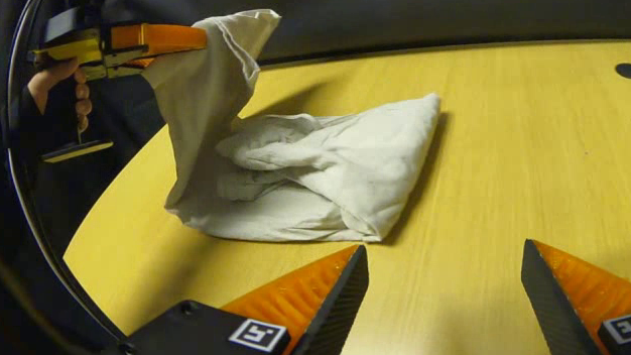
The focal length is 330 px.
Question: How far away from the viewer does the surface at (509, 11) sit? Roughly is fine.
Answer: 0.42 metres

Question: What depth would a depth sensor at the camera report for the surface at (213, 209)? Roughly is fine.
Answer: 0.44 metres

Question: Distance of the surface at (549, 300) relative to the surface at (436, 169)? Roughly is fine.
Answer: 0.28 metres

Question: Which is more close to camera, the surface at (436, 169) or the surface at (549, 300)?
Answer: the surface at (549, 300)

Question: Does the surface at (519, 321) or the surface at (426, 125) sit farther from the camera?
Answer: the surface at (426, 125)

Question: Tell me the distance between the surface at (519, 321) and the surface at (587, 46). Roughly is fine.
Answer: 0.55 metres

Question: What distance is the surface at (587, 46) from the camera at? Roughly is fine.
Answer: 0.38 metres

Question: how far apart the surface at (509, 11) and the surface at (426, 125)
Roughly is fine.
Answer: 0.34 metres

